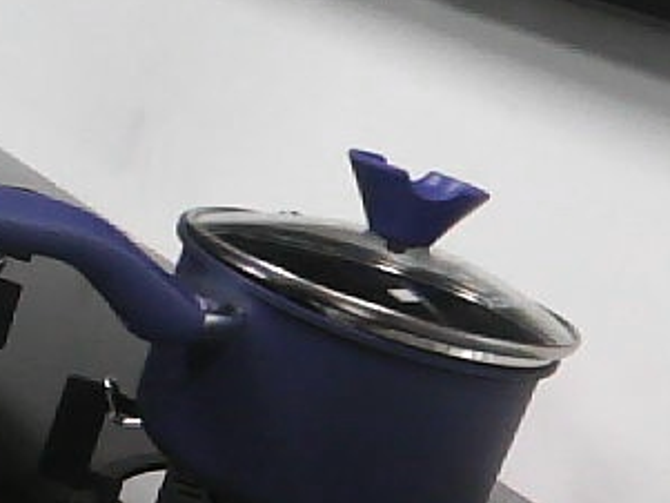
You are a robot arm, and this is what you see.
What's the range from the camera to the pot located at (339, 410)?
Approx. 39.0 centimeters
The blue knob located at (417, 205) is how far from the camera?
Approx. 45.1 centimeters
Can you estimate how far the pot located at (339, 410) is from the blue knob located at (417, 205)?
Approx. 10.3 centimeters
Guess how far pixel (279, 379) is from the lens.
Approx. 39.2 centimeters
